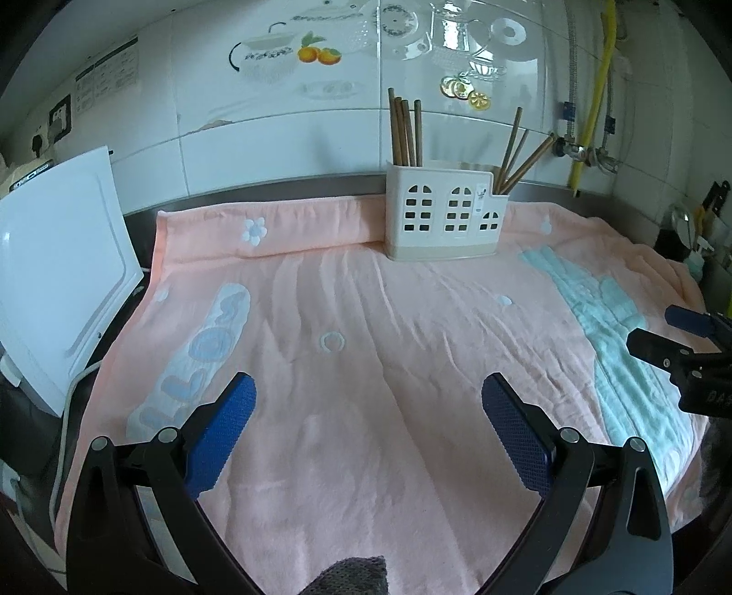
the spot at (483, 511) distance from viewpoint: 14.2 cm
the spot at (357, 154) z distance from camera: 40.9 cm
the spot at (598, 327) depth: 28.8 cm
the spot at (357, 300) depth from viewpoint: 34.0 cm
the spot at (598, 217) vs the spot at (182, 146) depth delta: 17.7 cm
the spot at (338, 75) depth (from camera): 32.6 cm
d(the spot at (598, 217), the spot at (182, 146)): 89.9 cm
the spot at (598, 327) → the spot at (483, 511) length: 29.5 cm
